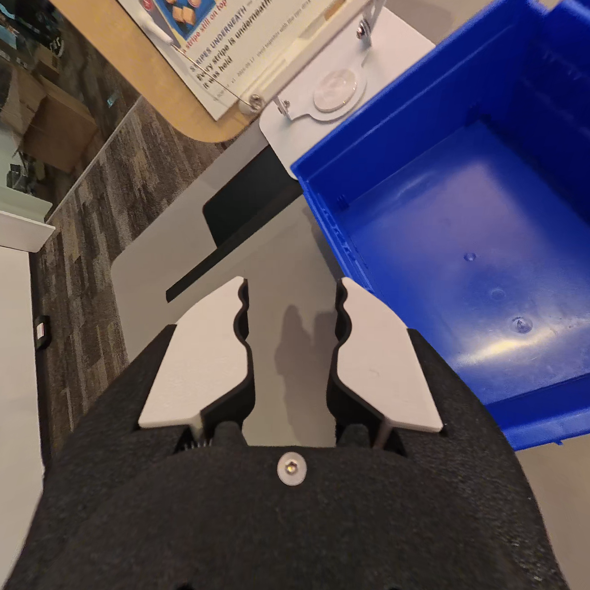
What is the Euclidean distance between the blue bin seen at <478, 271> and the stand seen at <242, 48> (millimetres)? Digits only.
296
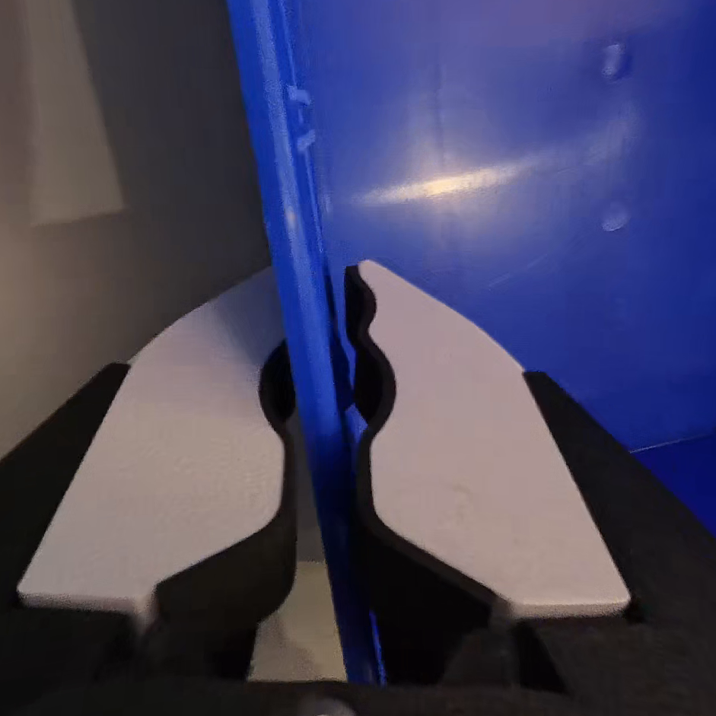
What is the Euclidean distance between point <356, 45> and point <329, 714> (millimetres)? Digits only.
154
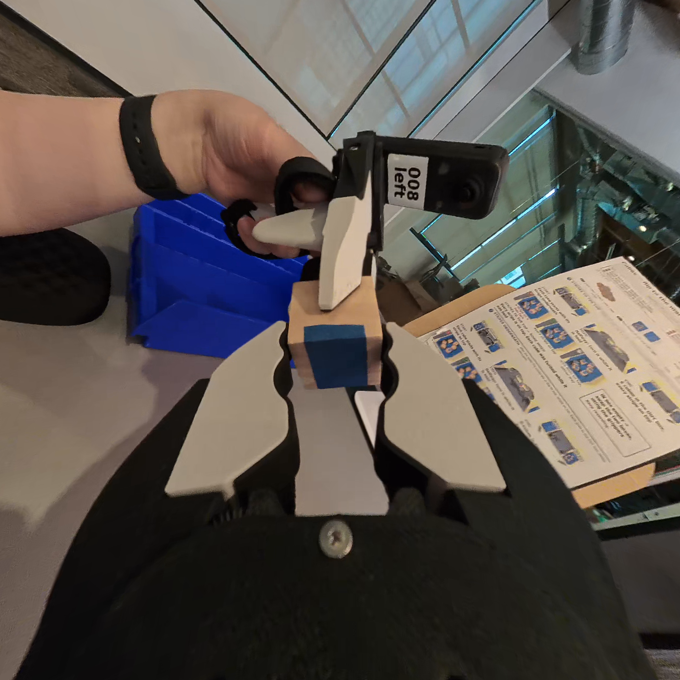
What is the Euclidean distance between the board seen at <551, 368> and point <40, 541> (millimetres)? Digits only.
578
